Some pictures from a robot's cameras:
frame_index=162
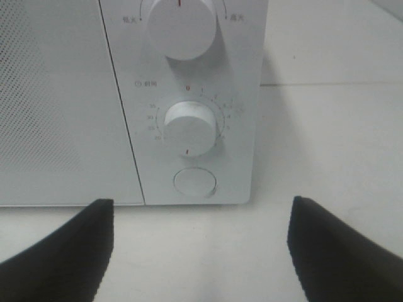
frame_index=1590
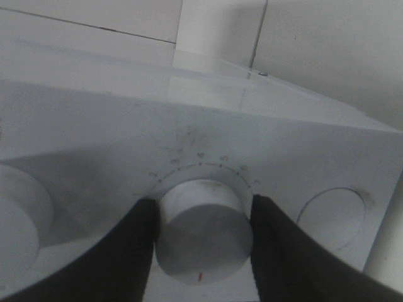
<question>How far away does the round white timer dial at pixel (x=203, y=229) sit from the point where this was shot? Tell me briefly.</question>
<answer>Maybe 10.9 centimeters.</answer>
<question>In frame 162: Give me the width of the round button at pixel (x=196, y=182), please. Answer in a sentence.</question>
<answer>My estimate is 3.5 centimeters.</answer>
